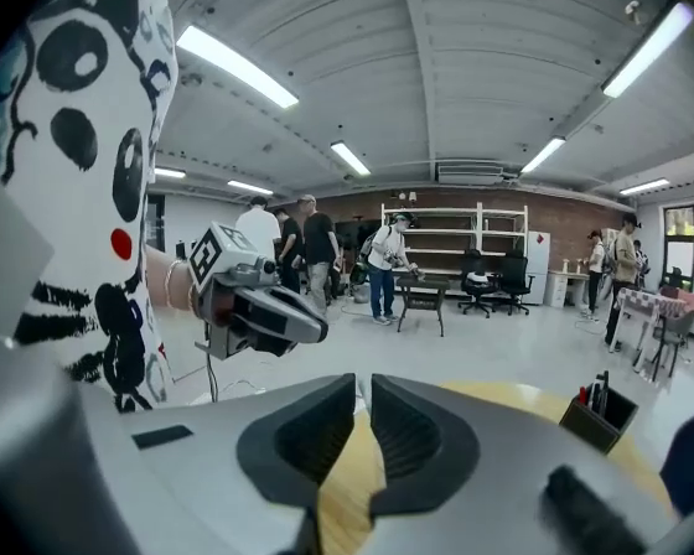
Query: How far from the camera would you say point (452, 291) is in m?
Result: 3.80 metres
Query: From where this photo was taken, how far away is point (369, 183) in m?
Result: 4.59 metres
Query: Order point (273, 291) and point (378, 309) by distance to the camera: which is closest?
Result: Point (273, 291)
